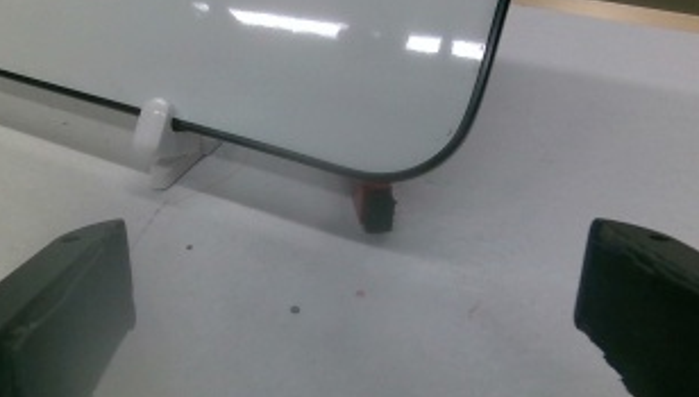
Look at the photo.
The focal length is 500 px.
The depth of pixel <157, 144> is 17.8 centimeters.
The camera depth at pixel <464, 391> is 14.0 centimeters.
The image puts pixel <466, 268> at a depth of 17.4 centimeters.
Of pixel <173, 221> and pixel <60, 348>, the one in front from the camera's view is pixel <60, 348>.
The distance of pixel <268, 309> from pixel <173, 221> is about 5.5 centimeters.
In terms of distance to the camera, between pixel <268, 309> and pixel <300, 166> the larger belongs to pixel <300, 166>.
